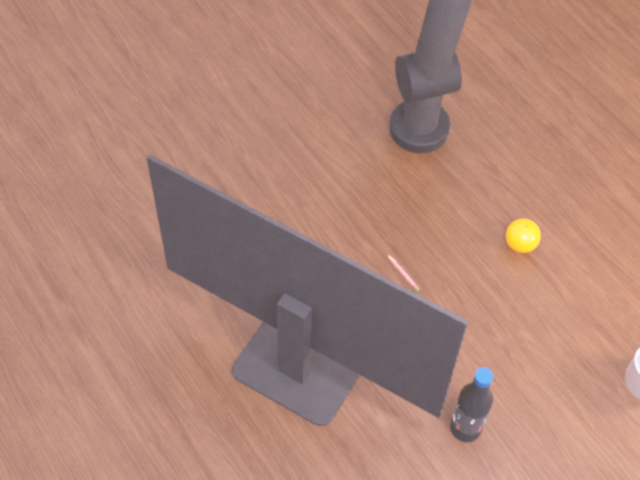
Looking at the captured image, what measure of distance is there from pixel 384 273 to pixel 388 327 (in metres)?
0.464

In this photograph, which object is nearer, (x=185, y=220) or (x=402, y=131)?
(x=185, y=220)

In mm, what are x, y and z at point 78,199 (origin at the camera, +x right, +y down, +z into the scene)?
(-508, -85, 2331)

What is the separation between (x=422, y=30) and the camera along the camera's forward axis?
6.983ft

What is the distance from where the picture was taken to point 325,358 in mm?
2139

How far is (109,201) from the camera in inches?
91.73

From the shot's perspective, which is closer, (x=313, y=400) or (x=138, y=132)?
(x=313, y=400)

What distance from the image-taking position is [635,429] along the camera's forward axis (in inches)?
82.17

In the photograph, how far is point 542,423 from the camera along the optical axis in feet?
6.855

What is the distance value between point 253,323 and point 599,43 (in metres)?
1.081

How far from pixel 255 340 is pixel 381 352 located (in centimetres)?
35.9

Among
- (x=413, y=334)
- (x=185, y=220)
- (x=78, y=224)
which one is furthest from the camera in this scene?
(x=78, y=224)

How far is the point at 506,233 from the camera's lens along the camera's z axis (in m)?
2.269

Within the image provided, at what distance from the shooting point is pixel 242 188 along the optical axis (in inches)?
92.71

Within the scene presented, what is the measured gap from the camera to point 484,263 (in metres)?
2.271

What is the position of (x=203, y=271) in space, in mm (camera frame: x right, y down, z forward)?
(-213, 58, 2024)

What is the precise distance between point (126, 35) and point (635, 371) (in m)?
1.359

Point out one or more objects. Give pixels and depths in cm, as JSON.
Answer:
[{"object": "monitor", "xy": [304, 305], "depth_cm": 189.3}]
